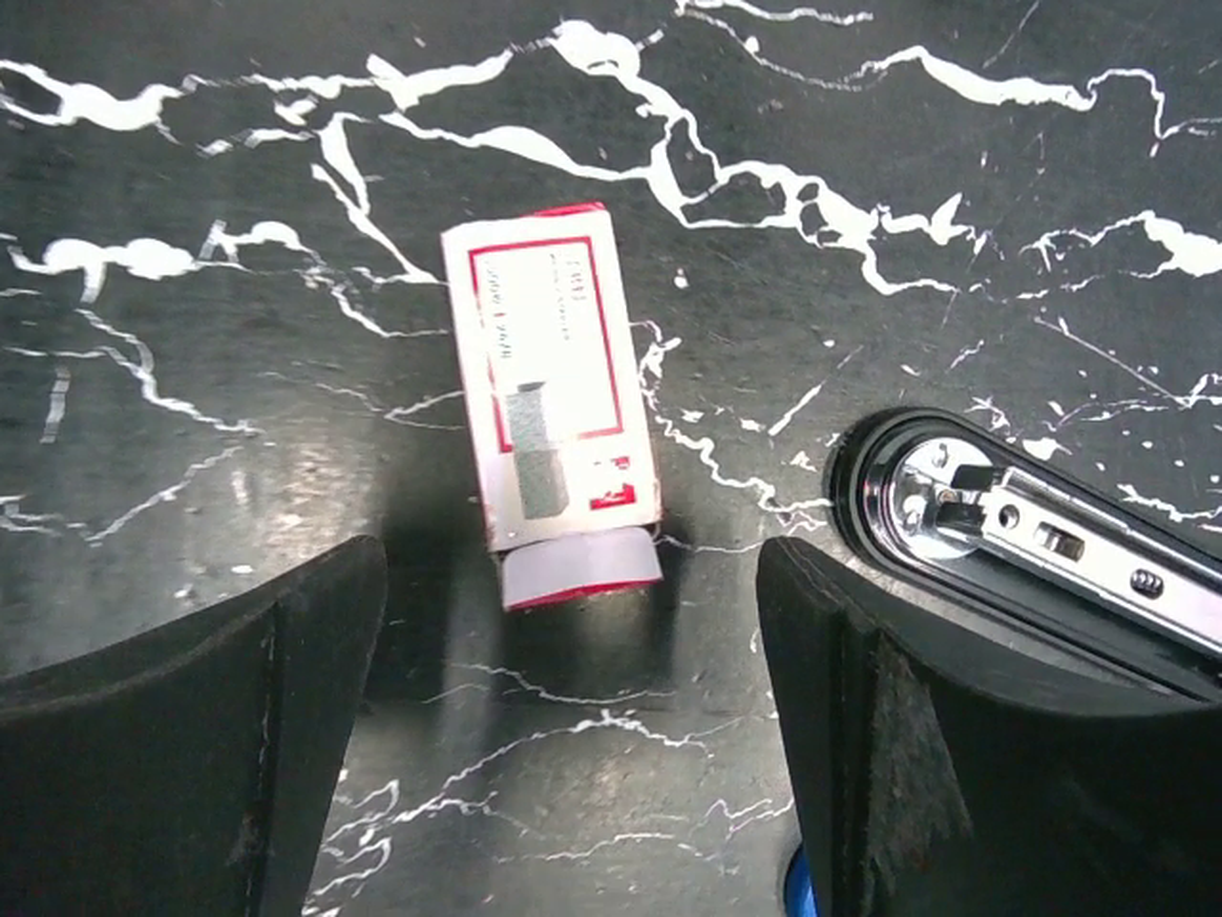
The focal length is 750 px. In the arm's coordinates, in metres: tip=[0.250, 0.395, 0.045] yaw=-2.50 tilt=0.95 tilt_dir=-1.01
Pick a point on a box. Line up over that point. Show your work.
Box: pixel (558, 419)
Spot straight below the gripper: (567, 547)
Error right in the image ≈ -0.002 m
Error up in the image ≈ 0.027 m
Image right, in the arm's axes = (cos(yaw), sin(yaw)) = (cos(-2.50), sin(-2.50)) = (-0.801, -0.598)
Image up, in the arm's axes = (-sin(yaw), cos(yaw)) = (0.598, -0.801)
Move = error right × image right + error up × image up = -0.002 × (-0.801, -0.598) + 0.027 × (0.598, -0.801) = (0.018, -0.020) m
Goal = tip + move = (0.250, 0.395) + (0.018, -0.020) = (0.268, 0.375) m
Distance to move = √(0.018² + (-0.020)²) = 0.027 m
Already lined up (within 0.02 m)? 0.027 ≥ 0.02, so no
